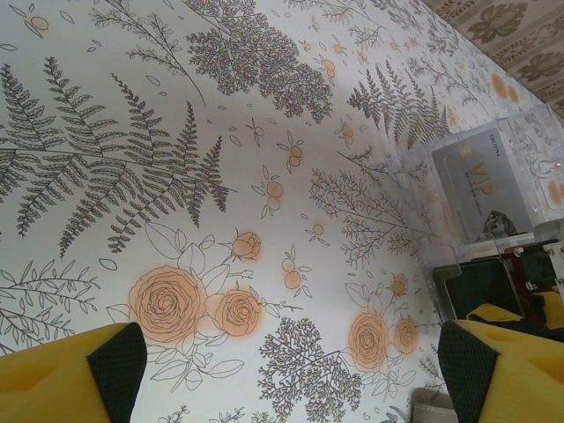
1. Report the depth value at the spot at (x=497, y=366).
2.7 inches
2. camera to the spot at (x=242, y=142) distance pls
9.0 inches
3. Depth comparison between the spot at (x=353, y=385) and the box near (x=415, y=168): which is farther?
The box near (x=415, y=168)
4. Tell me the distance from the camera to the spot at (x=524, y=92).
21.1 inches
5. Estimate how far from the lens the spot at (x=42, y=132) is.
6.5 inches
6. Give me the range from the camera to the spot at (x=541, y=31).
18.9 inches
